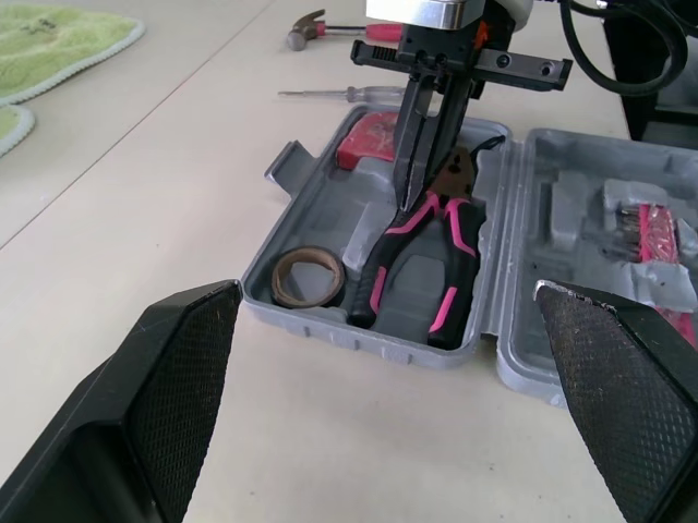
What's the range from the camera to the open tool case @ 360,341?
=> Approx. 20.1 centimetres.
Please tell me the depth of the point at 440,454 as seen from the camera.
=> Approx. 17.7 centimetres.
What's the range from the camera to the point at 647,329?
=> Approx. 7.0 centimetres.
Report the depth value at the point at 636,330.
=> Approx. 6.9 centimetres.
